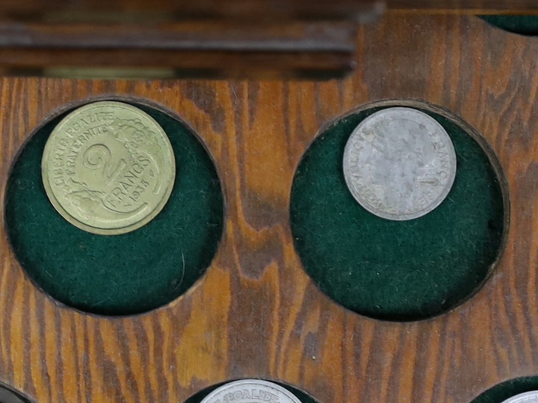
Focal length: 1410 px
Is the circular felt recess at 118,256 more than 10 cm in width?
No
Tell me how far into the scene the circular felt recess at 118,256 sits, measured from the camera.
0.289 m
